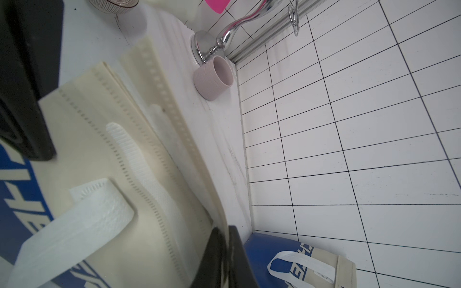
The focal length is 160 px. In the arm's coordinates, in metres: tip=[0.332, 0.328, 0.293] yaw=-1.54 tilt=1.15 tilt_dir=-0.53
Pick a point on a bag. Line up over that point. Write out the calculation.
Bag: at (287, 263)
Spot straight below the gripper: (200, 233)
Gap right in the picture ~ 0.352 m
Gap up in the picture ~ -0.076 m
Picture right, in the arm's axes = (cos(yaw), sin(yaw)) = (cos(-1.54), sin(-1.54)) = (0.031, -1.000)
Picture up, in the arm's axes = (-sin(yaw), cos(yaw)) = (1.000, 0.031)
Move = gap right * picture right + gap up * picture up = 0.352 * (0.031, -1.000) + (-0.076) * (1.000, 0.031) = (-0.065, -0.354) m
New position = tip + move = (0.332, 0.328) + (-0.065, -0.354) = (0.267, -0.026) m
Length of the move = sqrt((-0.065)**2 + (-0.354)**2) = 0.360 m
Already lined up (within 0.02 m)? 0.360 >= 0.02, so no
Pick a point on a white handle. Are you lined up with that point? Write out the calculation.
White handle: at (325, 271)
Spot straight below the gripper: (200, 233)
Gap right in the picture ~ 0.384 m
Gap up in the picture ~ -0.085 m
Picture right, in the arm's axes = (cos(yaw), sin(yaw)) = (cos(-1.54), sin(-1.54)) = (0.031, -1.000)
Picture up, in the arm's axes = (-sin(yaw), cos(yaw)) = (1.000, 0.031)
Move = gap right * picture right + gap up * picture up = 0.384 * (0.031, -1.000) + (-0.085) * (1.000, 0.031) = (-0.073, -0.387) m
New position = tip + move = (0.332, 0.328) + (-0.073, -0.387) = (0.259, -0.059) m
Length of the move = sqrt((-0.073)**2 + (-0.387)**2) = 0.394 m
Lined up (within 0.02 m)? 0.394 >= 0.02, so no
